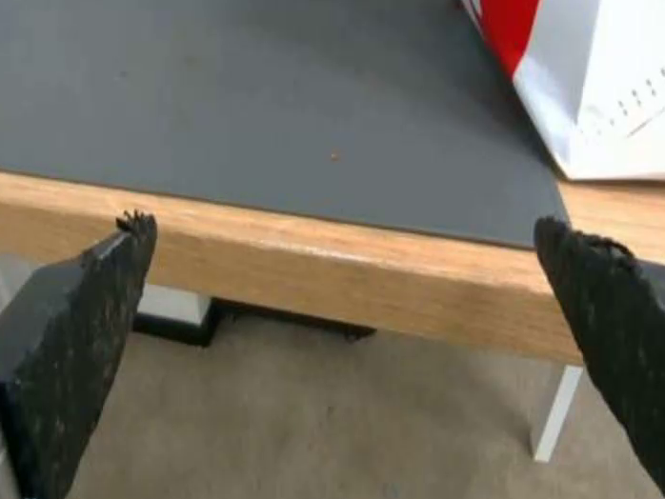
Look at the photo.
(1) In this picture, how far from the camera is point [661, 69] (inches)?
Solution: 7.2 inches.
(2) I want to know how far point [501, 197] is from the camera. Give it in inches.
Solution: 8.1 inches.
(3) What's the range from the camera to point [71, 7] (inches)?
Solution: 15.5 inches.
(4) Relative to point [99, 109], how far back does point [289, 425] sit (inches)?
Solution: 32.0 inches.
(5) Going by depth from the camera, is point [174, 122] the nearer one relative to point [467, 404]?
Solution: Yes.
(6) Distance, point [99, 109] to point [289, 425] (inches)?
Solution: 35.2 inches.
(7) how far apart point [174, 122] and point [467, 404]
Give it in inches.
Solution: 40.8 inches.
